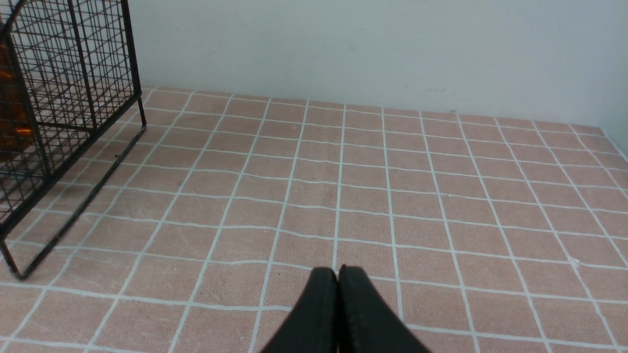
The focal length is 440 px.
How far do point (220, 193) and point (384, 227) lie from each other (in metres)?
0.161

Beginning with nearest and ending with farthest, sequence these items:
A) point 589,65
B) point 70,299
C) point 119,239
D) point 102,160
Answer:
point 70,299
point 119,239
point 102,160
point 589,65

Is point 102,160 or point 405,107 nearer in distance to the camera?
point 102,160

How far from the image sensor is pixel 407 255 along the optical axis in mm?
377

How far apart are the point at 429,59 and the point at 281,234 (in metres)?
0.320

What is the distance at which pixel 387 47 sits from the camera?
1.846 ft

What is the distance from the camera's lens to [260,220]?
0.402m

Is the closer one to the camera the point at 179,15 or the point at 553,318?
the point at 553,318

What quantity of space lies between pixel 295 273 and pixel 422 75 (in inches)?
13.70

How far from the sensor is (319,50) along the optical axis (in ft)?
1.875

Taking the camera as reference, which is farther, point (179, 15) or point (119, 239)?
point (179, 15)

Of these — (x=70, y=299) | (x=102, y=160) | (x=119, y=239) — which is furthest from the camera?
(x=102, y=160)

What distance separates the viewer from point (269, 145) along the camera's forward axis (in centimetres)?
51.2

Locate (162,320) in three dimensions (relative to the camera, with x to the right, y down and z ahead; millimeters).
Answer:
(-111, 94, 308)

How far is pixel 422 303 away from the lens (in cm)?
33.5

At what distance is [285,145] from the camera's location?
515 millimetres

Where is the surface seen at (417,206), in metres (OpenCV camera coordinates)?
(0.092, 0.022, 0.434)

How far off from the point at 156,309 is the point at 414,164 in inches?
12.04

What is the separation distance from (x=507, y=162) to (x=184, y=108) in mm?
401

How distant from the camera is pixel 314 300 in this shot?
0.310 feet

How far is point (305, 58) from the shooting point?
0.580 m

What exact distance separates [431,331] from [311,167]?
0.223 metres

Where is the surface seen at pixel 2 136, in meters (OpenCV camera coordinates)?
(-0.283, -0.042, 0.393)
